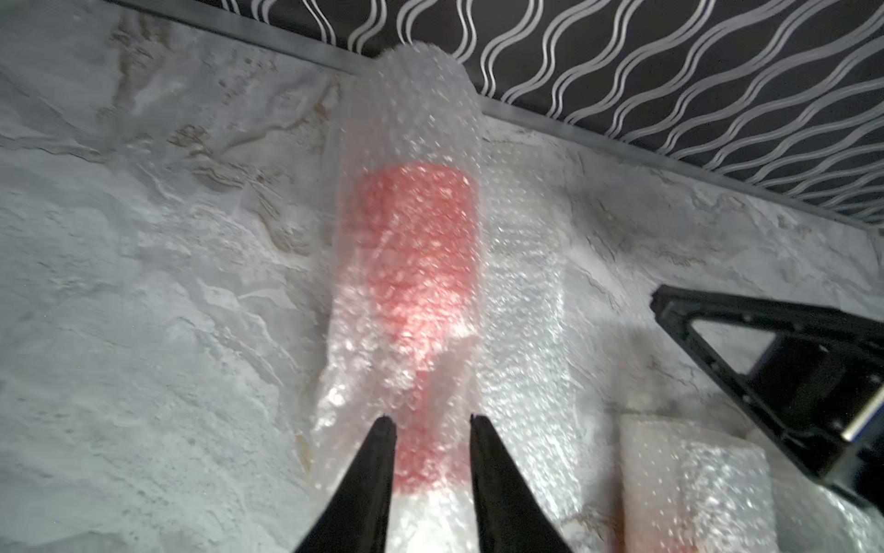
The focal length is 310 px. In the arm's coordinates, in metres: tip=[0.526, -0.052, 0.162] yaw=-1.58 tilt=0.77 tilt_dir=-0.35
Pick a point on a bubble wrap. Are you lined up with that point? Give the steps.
Bubble wrap: pixel (698, 496)
Spot straight below the gripper: (376, 384)
Offset right in the image ≈ 0.215 m
Offset up in the image ≈ -0.069 m
Image right, in the arm's axes = (cos(yaw), sin(yaw)) = (cos(-1.58), sin(-1.58)) = (-0.009, -1.000)
Image up, in the arm's axes = (-sin(yaw), cos(yaw)) = (1.000, -0.009)
Move = offset right · image right + offset up · image up = 0.215 · (-0.009, -1.000) + (-0.069) · (1.000, -0.009) = (-0.071, -0.214) m
Goal = tip + move = (0.526, -0.052) + (-0.071, -0.214) = (0.455, -0.266) m
Distance to move = √((-0.071)² + (-0.214)²) = 0.225 m
Lined up (within 0.02 m)? 0.225 ≥ 0.02, so no
